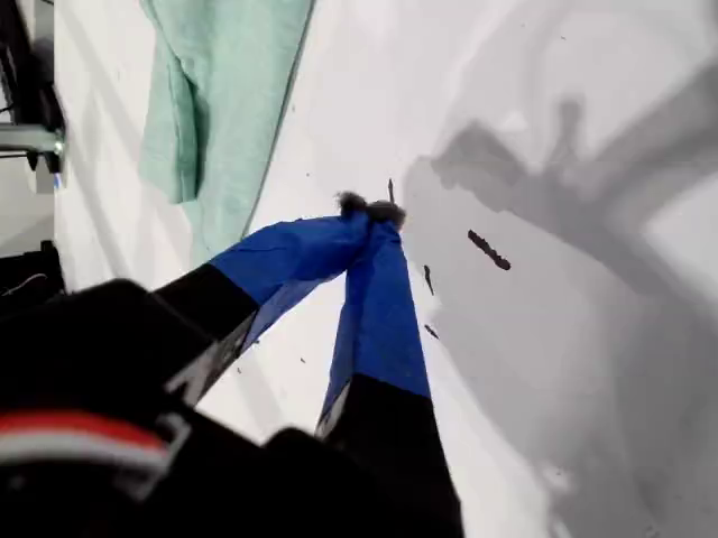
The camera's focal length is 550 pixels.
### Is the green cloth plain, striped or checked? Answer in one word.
Plain

### If I'm looking through this camera, how far away is the surface at 242,122?
About 247 mm

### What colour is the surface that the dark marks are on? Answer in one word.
White

### Calculate the distance from the surface at 473,299 to the spot at 219,101.
About 158 mm

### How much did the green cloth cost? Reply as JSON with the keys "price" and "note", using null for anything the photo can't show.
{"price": null, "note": "The photo doesn't show what the cloth cost."}

### Does the surface at 111,152 lie farther from the camera than the spot at 219,101? Return a boolean.
True

